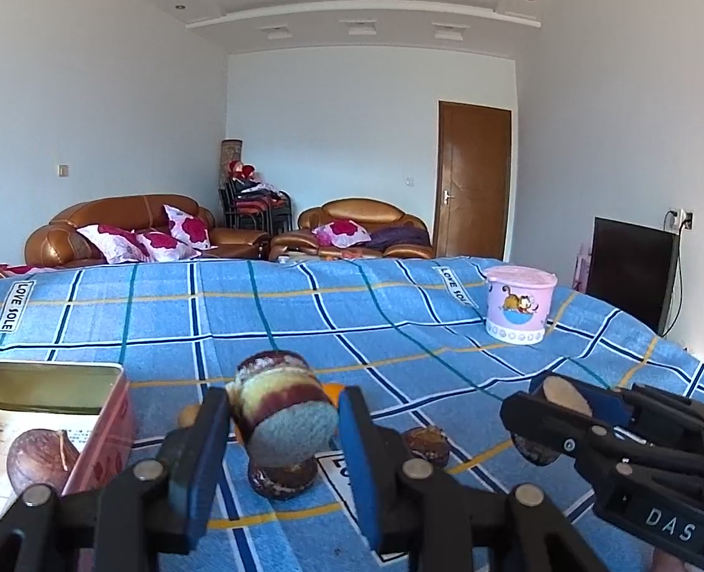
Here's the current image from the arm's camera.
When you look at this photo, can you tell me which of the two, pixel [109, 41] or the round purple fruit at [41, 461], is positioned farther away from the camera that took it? It would be pixel [109, 41].
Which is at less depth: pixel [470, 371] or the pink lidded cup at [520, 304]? Pixel [470, 371], I think.
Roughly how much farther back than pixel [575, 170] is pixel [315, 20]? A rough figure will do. The gap is 46 centimetres.
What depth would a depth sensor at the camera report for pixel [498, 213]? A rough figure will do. That's 420 centimetres.
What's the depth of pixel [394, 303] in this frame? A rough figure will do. I'd say 51 centimetres.
